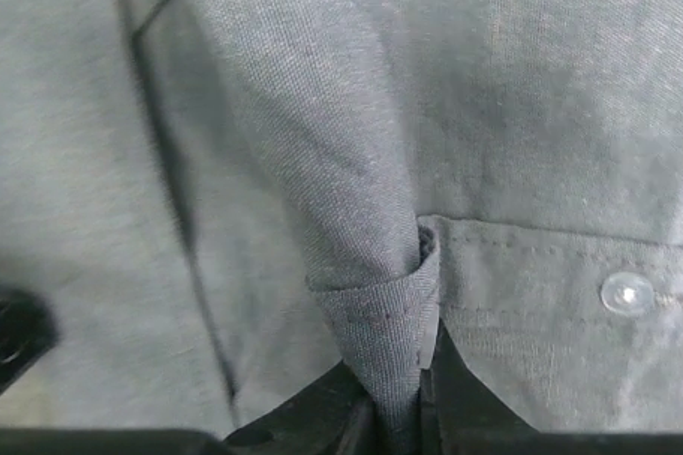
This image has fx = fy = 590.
- Seen from the wrist camera, is moving the cloth @ (x=265, y=136) toward the button a move to the right or to the left?
- Right
- The cloth @ (x=265, y=136) remains still. In the picture, must the button travel down or up to get to it?
- Up
- Depth from the camera, the button as reference: is the cloth @ (x=265, y=136) farther or closer?
- Closer
